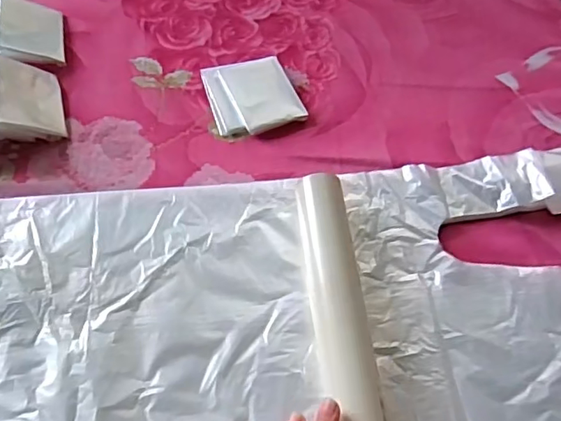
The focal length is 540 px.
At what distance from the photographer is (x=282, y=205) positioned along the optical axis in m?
0.464

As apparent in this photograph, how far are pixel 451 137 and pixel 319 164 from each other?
134 millimetres

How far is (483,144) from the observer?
51.4cm

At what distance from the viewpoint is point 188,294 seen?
1.370ft

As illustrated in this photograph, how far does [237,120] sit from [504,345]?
294 millimetres

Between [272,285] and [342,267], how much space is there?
0.059m

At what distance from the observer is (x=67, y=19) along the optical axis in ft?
1.856

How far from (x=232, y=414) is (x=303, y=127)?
0.268 metres

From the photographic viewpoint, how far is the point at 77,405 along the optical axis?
374mm

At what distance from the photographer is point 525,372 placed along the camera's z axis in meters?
0.398

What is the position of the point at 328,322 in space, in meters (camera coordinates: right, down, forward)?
(0.034, 0.079, 0.387)

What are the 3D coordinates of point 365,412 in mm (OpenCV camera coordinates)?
(54, 128, 350)

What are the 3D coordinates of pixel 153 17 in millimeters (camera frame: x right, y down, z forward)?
(-141, -213, 580)

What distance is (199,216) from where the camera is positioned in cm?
45.3

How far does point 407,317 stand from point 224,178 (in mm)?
195

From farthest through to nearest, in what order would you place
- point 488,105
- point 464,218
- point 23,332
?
point 488,105 → point 464,218 → point 23,332

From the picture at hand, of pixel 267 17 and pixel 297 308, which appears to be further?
pixel 267 17

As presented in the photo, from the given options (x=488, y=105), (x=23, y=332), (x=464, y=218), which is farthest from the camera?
(x=488, y=105)

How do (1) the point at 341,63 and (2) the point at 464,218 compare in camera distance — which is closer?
(2) the point at 464,218

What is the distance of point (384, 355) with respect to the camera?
40.4 cm

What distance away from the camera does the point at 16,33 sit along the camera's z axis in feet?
1.699

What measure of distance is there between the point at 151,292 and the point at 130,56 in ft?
0.870
